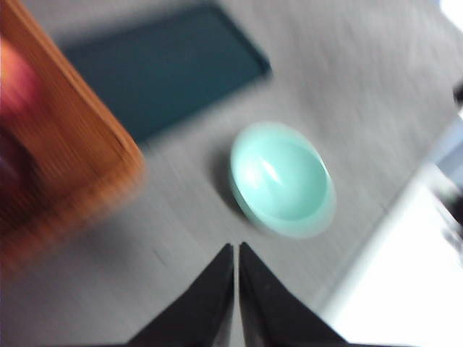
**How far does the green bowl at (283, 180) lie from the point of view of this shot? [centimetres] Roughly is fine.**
43 cm.

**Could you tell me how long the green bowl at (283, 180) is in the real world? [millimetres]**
169 mm.

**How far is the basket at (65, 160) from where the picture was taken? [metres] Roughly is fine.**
0.34 m.

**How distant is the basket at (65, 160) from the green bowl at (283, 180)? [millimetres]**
256 mm.

